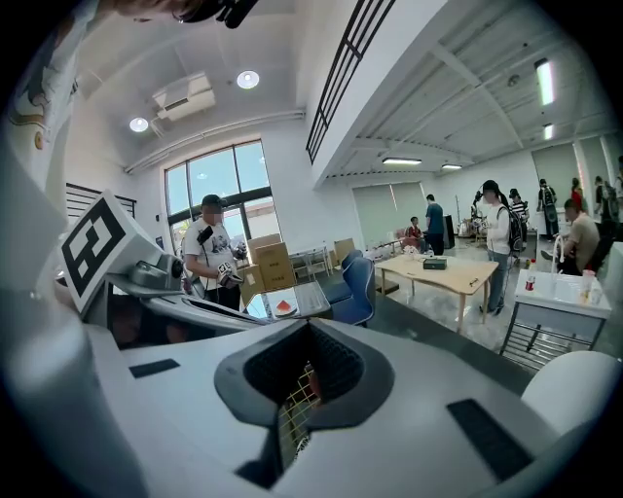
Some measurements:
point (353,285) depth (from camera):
1.22 meters
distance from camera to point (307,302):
0.99 meters
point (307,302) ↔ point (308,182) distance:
3.44 meters
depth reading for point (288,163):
3.53 meters
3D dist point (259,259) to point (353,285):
1.96 meters
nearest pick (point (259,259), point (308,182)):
point (259,259)
